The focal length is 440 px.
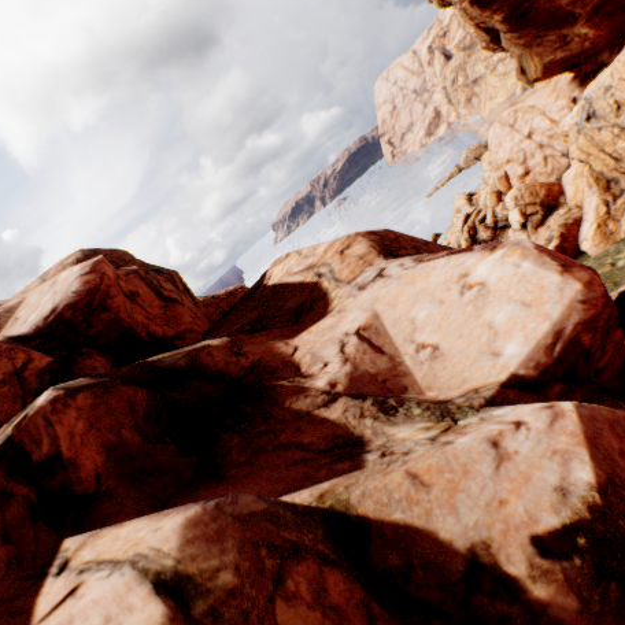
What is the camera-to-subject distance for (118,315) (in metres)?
16.4

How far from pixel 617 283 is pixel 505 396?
2248cm

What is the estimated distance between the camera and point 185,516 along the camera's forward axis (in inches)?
238

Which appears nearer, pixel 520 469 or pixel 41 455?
pixel 520 469

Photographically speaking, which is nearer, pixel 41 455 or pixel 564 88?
pixel 41 455

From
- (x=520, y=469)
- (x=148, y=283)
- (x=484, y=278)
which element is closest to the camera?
(x=520, y=469)

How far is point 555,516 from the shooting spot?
6.09m

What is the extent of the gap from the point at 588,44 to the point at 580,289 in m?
24.7

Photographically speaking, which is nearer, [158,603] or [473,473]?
[158,603]

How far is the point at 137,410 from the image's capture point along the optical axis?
1023 centimetres

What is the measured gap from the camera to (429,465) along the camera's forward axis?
7.06m

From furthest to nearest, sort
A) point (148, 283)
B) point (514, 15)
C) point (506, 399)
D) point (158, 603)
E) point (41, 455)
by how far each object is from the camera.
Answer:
point (514, 15) → point (148, 283) → point (506, 399) → point (41, 455) → point (158, 603)

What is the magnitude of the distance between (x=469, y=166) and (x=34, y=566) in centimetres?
8701

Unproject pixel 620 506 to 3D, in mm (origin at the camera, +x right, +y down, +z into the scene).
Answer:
(3970, 2534, 6010)

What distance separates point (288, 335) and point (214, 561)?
9.95 metres

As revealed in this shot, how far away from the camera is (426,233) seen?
6833cm

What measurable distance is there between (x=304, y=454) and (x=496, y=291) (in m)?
6.46

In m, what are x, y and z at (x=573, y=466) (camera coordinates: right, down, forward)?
(3.63, 2.18, 6.44)

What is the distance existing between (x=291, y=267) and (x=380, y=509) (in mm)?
14118

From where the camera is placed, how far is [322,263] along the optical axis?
18125mm

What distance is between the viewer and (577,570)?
556 cm

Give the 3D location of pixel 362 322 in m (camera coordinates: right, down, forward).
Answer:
(1.45, 0.33, 13.36)

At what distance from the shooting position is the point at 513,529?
6.16 m
